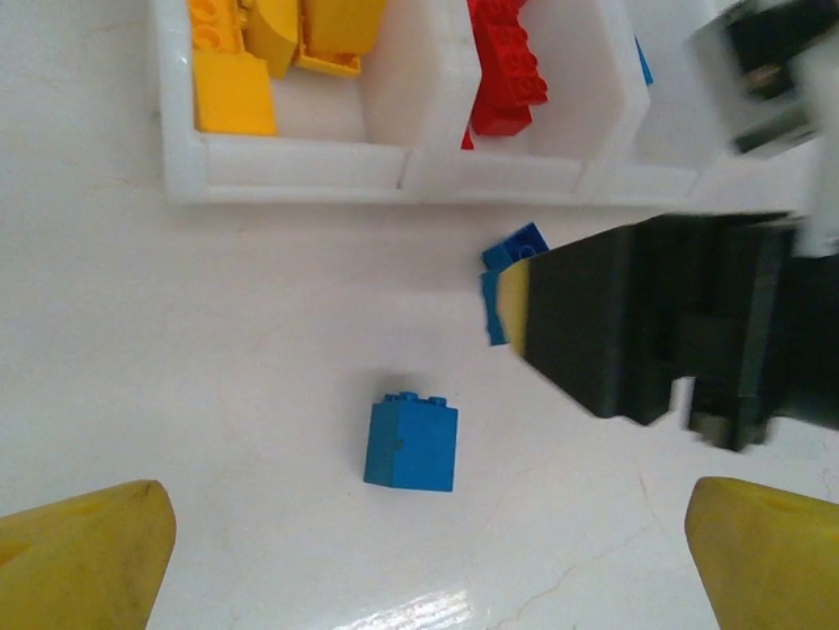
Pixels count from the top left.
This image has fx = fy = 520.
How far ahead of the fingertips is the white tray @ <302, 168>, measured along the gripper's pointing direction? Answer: Something like 15.9 centimeters.
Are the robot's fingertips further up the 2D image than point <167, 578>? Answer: Yes.
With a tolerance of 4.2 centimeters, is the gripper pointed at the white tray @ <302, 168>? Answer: no
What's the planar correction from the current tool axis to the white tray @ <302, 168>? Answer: Move the gripper 5.4 centimeters left and 3.2 centimeters up.
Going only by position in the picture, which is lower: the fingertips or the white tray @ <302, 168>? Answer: The fingertips are lower in the picture.
